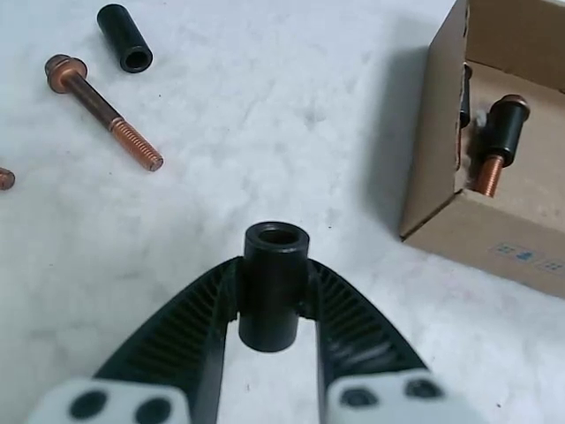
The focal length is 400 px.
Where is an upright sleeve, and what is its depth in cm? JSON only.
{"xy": [274, 283], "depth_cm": 11.9}
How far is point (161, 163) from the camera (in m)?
0.19
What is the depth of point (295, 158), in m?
0.21
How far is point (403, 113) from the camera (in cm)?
23.1
